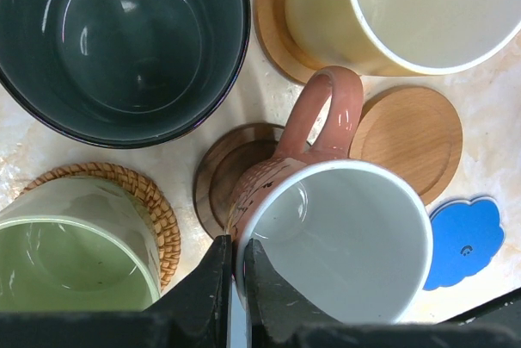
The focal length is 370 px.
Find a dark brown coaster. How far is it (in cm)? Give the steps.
Location: (223, 171)
Edge pixels: (198, 221), (257, 122)
Apparent size = √((257 − 198)² + (221 − 122)²) = 115 px
Actual size ≈ 7.4 cm
Distance = focal length × actual size ÷ apparent size = 370 × 7.4 ÷ 115 = 23.8 cm
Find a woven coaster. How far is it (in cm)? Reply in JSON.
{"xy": [142, 188], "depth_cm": 23.1}
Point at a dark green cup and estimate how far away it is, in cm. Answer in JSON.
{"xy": [116, 64], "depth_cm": 20.1}
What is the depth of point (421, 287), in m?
0.152
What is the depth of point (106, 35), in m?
0.196
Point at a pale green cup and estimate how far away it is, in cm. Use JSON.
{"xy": [38, 270], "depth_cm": 22.1}
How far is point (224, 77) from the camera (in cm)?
13.7
